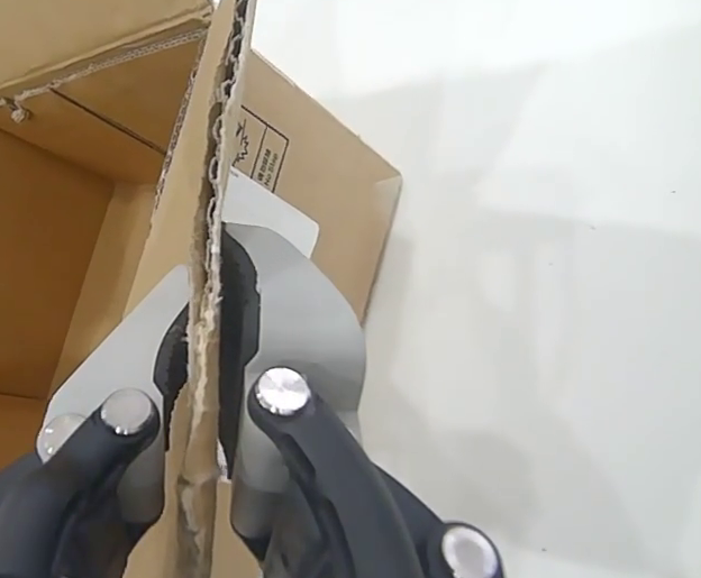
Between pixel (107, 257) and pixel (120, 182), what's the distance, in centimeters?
7.3 cm
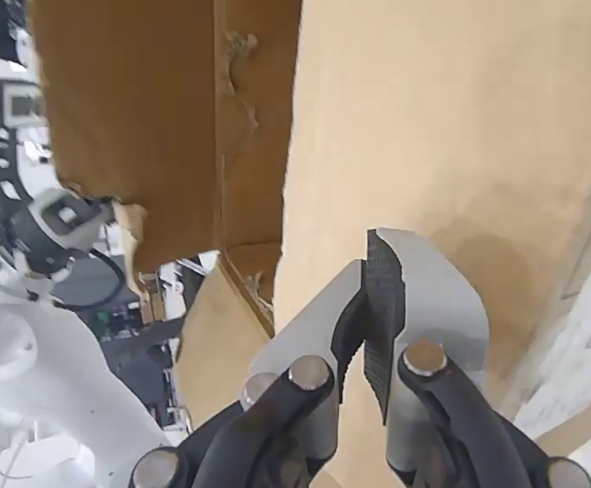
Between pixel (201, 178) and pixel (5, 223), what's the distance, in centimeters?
15.6 cm
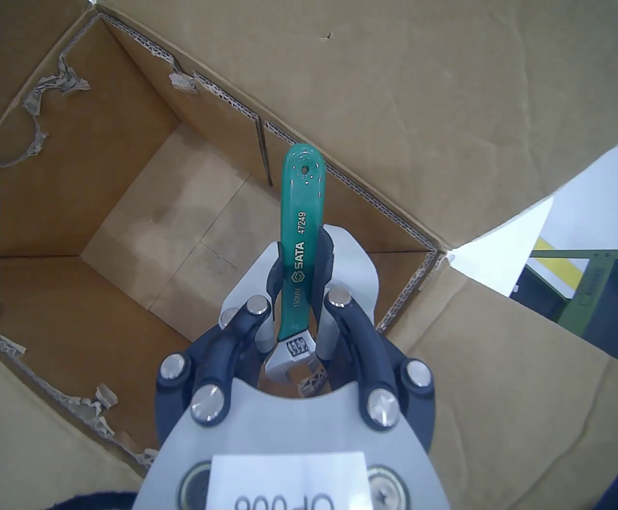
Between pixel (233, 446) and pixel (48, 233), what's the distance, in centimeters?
29.8 cm
